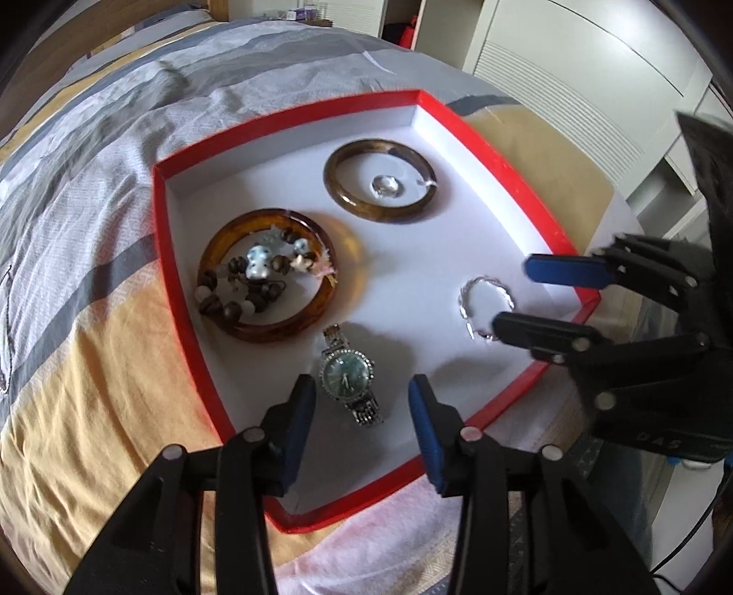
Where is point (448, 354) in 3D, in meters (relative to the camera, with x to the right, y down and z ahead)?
(0.044, 0.024, 0.140)

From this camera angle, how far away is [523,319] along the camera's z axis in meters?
0.111

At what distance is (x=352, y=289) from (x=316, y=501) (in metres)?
0.106

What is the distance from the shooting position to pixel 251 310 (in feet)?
0.409

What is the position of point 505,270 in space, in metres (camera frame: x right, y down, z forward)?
(0.092, -0.024, 0.163)

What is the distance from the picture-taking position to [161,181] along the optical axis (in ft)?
0.415

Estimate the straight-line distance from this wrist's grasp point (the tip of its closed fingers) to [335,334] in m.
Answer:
0.026

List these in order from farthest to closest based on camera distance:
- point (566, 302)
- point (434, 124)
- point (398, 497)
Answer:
point (434, 124) > point (566, 302) > point (398, 497)

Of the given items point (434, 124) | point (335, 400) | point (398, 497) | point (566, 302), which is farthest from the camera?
point (434, 124)

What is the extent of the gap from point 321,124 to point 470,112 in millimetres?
175

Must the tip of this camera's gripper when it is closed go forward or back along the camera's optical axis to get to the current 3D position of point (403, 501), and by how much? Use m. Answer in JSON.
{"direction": "back", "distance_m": 0.034}

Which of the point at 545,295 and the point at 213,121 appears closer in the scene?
the point at 545,295

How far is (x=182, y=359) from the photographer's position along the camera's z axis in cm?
11.7

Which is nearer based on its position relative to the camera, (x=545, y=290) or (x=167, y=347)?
(x=167, y=347)

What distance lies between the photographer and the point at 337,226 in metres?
0.159

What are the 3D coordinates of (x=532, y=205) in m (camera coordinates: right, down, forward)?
(0.109, -0.066, 0.148)

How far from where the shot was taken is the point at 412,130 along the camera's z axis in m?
0.202

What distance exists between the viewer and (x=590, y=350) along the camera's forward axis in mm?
80

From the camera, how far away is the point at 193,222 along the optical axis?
147 mm

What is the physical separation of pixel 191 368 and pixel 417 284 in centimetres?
11.8

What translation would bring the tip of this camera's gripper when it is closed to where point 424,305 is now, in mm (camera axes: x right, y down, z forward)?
(33, -37, 18)

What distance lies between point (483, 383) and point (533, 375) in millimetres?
33

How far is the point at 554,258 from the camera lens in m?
0.129

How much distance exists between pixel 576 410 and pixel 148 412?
0.229 meters

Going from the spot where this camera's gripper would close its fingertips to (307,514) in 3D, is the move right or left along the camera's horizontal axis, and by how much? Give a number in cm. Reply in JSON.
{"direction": "left", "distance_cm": 2.0}

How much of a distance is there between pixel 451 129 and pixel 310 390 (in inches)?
7.83
